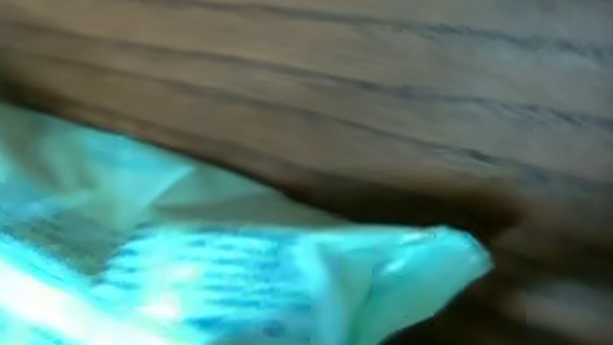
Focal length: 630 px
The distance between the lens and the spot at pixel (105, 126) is 13cm.
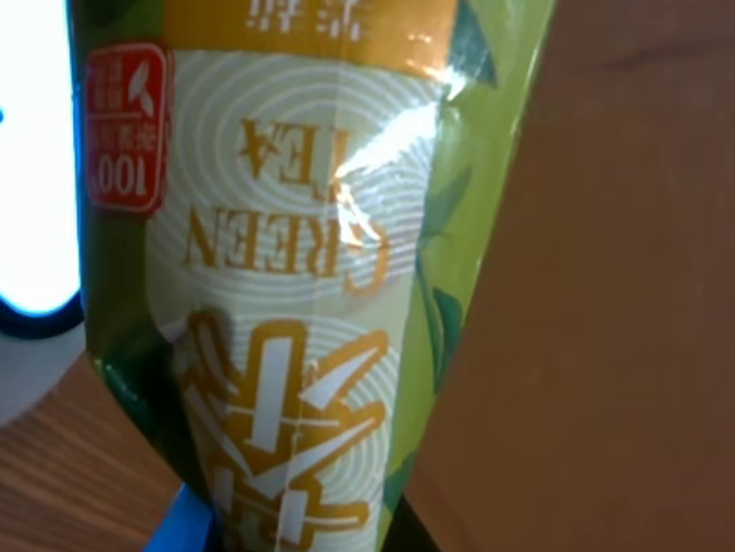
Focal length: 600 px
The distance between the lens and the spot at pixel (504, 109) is 7cm.
